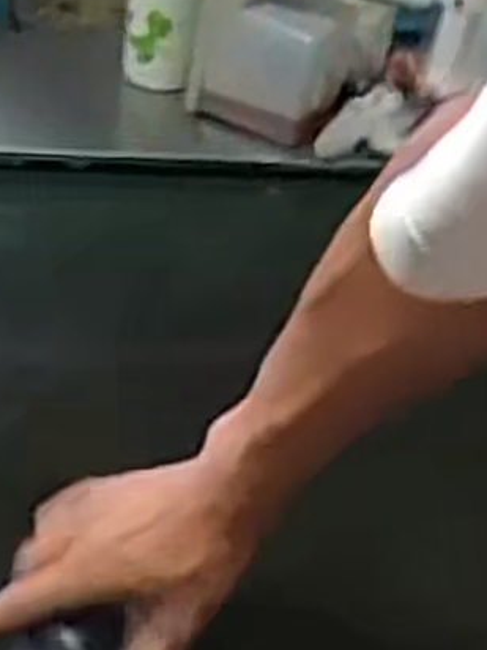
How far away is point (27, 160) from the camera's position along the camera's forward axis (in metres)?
1.07

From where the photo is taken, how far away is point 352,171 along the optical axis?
1132 mm

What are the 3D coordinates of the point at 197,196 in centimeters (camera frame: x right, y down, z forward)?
(-4.0, -11.3, 108.2)

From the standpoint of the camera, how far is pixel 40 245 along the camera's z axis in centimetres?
102.2

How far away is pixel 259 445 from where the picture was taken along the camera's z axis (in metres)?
0.57

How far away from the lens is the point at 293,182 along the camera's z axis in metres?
1.11

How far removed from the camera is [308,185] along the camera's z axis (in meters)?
1.11

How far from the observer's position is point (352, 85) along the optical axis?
3.794 feet

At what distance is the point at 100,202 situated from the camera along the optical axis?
1054 millimetres

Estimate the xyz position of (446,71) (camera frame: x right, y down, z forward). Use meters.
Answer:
(0.189, -0.236, 1.158)

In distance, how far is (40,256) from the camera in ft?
3.33

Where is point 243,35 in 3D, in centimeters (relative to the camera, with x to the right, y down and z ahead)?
(0.0, -25.7, 109.2)

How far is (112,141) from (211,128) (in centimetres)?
9.8
